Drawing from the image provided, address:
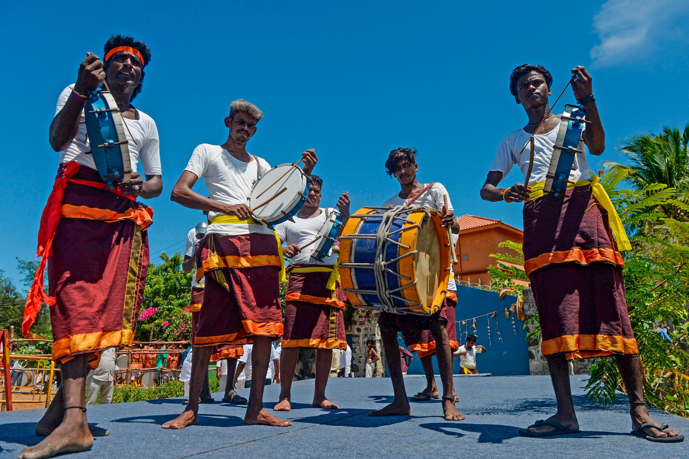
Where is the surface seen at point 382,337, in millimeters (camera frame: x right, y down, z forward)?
(327, 924, 4262)

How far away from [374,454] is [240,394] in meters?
4.50

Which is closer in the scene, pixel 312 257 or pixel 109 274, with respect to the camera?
pixel 109 274

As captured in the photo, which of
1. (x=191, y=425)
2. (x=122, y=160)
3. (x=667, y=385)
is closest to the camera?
(x=122, y=160)

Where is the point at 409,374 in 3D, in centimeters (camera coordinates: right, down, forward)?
(191, 430, 1469)

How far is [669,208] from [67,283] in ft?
59.1

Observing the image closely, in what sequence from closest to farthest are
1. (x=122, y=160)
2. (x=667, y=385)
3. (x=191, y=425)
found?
(x=122, y=160), (x=191, y=425), (x=667, y=385)

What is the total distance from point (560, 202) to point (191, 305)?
13.8 feet

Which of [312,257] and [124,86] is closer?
[124,86]

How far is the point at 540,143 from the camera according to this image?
3.53m

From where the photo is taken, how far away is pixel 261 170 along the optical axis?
423cm

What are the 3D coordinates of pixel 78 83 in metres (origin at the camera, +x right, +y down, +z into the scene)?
(-1.44, -0.79, 2.69)

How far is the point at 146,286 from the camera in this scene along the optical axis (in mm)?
26141

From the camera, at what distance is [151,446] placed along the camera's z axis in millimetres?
2676

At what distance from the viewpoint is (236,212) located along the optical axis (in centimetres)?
368

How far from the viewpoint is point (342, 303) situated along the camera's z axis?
5.20 m

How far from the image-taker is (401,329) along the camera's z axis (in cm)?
429

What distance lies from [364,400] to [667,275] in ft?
10.4

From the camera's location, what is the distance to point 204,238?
390 cm

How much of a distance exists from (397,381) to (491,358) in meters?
14.0

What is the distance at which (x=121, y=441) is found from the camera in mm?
2826

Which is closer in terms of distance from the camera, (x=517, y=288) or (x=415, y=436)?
(x=415, y=436)

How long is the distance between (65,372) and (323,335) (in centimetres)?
267
